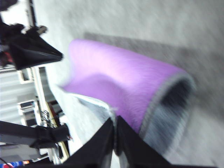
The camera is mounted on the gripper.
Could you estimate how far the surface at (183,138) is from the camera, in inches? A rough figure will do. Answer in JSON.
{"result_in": 5}

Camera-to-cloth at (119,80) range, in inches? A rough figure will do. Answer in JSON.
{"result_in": 6}

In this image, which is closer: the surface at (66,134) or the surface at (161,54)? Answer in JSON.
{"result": "surface at (161,54)"}

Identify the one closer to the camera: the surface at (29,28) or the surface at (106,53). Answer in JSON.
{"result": "surface at (106,53)"}

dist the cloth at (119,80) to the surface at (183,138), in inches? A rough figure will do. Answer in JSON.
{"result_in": 3}

